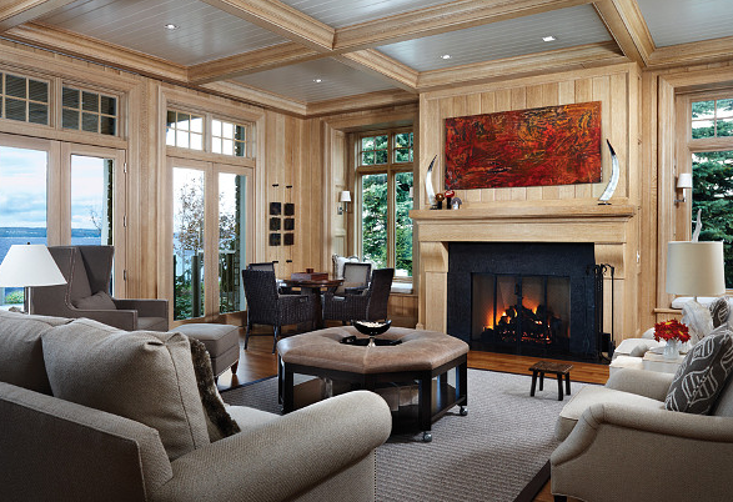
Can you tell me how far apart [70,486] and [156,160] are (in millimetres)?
5263

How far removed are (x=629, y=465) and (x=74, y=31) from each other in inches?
214

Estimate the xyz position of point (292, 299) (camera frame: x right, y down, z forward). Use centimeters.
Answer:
(-77, 50, 627)

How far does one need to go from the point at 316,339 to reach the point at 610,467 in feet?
6.54

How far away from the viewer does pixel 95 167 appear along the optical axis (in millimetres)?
5789

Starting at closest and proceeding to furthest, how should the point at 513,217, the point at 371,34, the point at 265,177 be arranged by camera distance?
the point at 371,34
the point at 513,217
the point at 265,177

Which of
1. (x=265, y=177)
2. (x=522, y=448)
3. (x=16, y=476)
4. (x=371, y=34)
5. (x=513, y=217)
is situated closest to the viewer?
(x=16, y=476)

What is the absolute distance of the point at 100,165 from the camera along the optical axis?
5836mm

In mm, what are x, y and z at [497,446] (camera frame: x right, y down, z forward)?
(711, 1060, 3264)

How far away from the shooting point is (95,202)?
579 centimetres

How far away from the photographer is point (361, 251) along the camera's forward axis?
338 inches

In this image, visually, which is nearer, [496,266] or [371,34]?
[371,34]

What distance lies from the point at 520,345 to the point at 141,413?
5215mm

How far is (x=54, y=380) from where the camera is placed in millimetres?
1679

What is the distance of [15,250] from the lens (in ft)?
11.0

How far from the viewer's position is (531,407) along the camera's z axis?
4.00 metres

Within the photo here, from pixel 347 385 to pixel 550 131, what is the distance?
3548 millimetres

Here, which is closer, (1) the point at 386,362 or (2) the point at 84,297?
(1) the point at 386,362

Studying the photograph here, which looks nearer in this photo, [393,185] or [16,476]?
[16,476]

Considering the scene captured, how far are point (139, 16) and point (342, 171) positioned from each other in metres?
4.02

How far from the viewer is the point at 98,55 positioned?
5529 mm

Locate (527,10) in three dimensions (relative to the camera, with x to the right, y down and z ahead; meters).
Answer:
(1.19, -1.77, 4.41)

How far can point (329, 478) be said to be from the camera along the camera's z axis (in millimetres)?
1845
